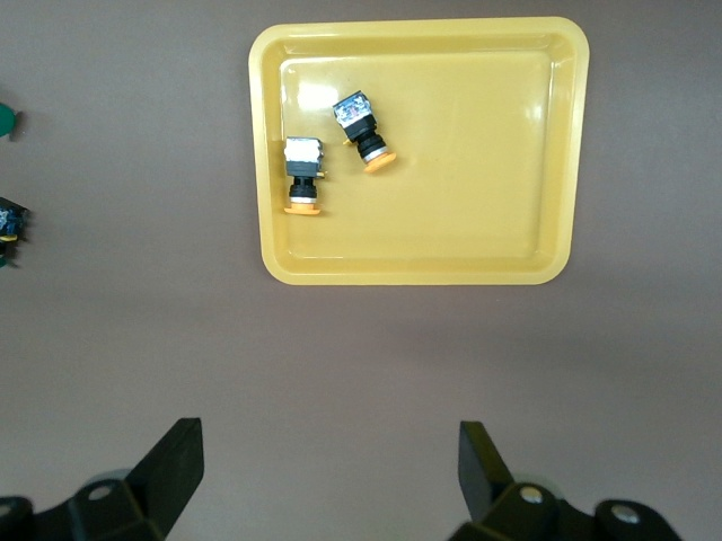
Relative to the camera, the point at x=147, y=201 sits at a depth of 498 millimetres.
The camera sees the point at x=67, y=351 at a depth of 545 millimetres.
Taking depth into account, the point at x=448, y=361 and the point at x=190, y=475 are 417 millimetres apart.
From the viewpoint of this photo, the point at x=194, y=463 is 143 millimetres away.
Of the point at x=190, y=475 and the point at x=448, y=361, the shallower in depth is the point at x=190, y=475.
